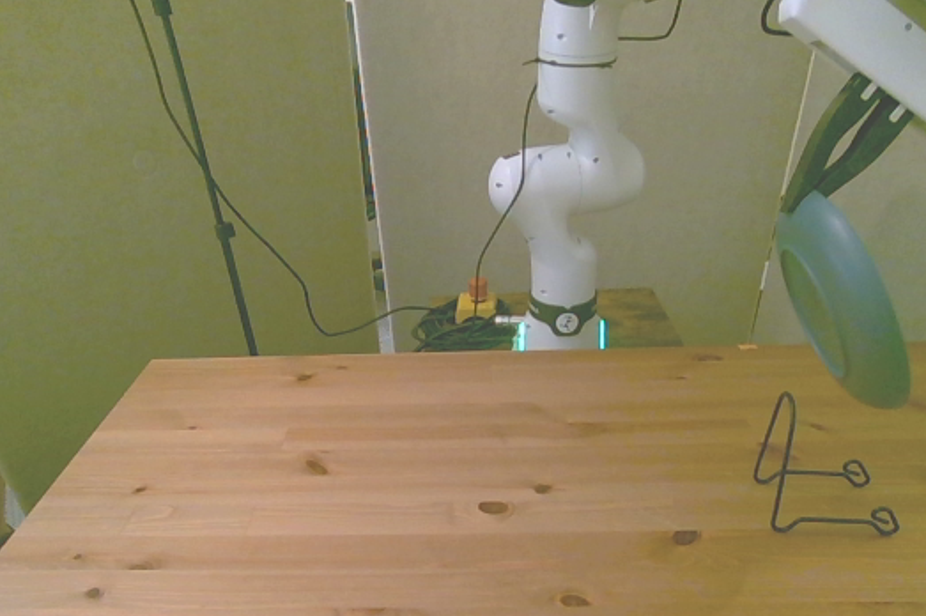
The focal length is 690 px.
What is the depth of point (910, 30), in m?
0.472
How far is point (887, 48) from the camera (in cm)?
47.6
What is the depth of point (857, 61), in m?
0.506
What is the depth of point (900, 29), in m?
0.472
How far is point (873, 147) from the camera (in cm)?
50.5
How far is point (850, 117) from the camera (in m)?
0.500
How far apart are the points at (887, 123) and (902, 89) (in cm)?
3.4
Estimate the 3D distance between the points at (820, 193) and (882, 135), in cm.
5.4
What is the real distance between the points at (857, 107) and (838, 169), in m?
0.043
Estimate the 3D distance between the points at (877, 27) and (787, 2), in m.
0.063
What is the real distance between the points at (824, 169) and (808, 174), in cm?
1.1
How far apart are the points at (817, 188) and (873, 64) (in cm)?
8.7
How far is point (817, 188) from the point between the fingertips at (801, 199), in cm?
1.3
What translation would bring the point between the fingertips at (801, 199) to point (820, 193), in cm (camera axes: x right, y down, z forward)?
0.8, 0.0, -1.3
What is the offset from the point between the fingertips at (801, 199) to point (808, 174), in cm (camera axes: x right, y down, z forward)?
-0.3, -1.3, -1.7
